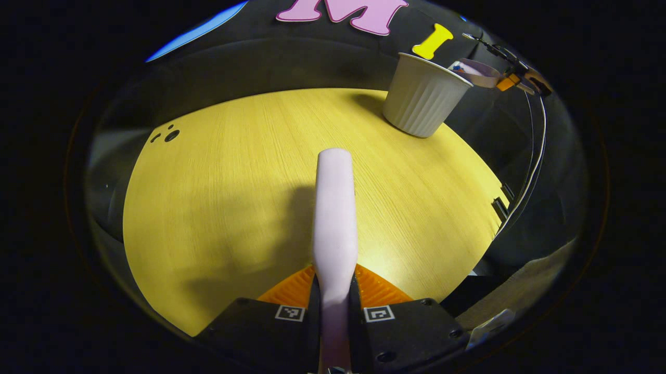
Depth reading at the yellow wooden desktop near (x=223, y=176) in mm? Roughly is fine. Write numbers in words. two hundred thirty-two millimetres
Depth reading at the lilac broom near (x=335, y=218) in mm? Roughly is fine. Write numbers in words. one hundred eighteen millimetres
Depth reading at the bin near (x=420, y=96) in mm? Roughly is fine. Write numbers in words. two hundred eighty-two millimetres
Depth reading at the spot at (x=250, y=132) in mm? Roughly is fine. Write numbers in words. two hundred ninety-seven millimetres
